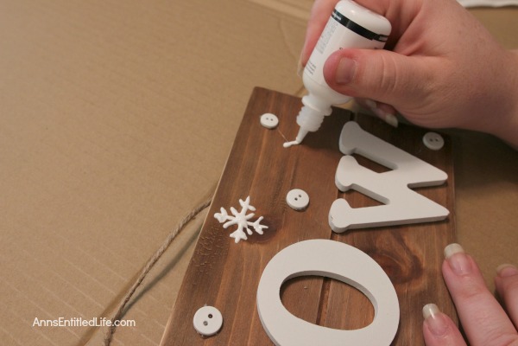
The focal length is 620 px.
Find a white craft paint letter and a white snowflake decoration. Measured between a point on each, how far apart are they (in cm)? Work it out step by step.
White craft paint letter: at (382, 184), depth ~ 35.6 cm
White snowflake decoration: at (241, 221), depth ~ 33.2 cm
Difference across the image ~ 8.2 cm
Depth difference = 35.6 - 33.2 = 2.4 cm
Straight-line distance = sqrt(difference across the image**2 + depth difference**2) = sqrt(8.2**2 + 2.4**2) = 8.5 cm
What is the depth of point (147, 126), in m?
0.407
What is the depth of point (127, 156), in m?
0.390
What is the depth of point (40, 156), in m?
0.384
